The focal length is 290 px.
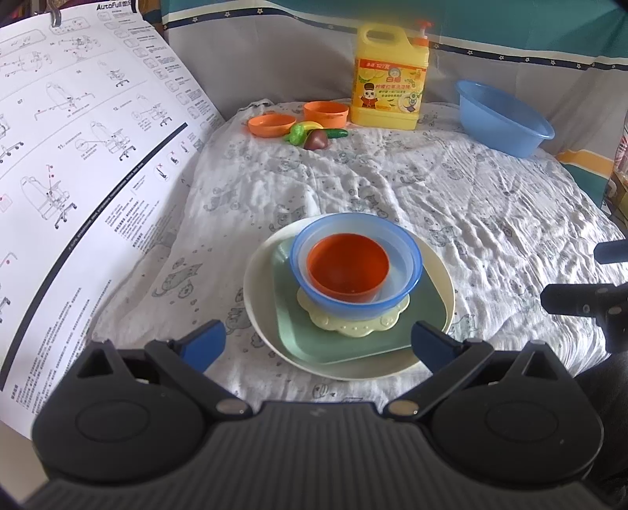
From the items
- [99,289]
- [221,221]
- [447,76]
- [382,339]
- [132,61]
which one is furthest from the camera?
[447,76]

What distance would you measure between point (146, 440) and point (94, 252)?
318 millimetres

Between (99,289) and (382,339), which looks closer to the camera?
(382,339)

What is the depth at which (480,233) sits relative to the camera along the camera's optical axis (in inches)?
13.04

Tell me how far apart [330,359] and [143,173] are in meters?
0.37

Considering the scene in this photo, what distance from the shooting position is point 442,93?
2.086ft

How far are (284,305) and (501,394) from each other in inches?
7.79

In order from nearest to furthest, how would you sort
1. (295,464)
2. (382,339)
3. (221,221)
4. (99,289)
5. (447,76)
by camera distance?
(295,464)
(382,339)
(99,289)
(221,221)
(447,76)

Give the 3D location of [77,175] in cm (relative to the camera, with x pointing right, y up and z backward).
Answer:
(-30.4, 9.6, -26.9)

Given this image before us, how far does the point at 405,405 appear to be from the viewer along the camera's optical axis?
2.44 inches

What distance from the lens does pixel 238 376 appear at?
20.1cm

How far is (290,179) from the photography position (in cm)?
40.8

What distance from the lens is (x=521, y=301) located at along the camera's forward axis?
0.26 m

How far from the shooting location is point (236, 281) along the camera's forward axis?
0.28 meters

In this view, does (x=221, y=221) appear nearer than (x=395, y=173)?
Yes

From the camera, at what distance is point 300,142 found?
0.48 meters

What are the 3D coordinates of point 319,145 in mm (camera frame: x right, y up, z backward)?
(5, 179, -472)

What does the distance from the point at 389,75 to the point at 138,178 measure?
48.8 centimetres

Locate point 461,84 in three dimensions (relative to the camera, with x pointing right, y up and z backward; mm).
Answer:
(360, 415, -573)

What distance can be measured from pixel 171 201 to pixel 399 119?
18.44 inches

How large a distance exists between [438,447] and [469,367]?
0.04 meters

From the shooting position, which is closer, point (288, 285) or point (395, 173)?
point (288, 285)

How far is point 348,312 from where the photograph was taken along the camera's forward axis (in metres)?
0.20
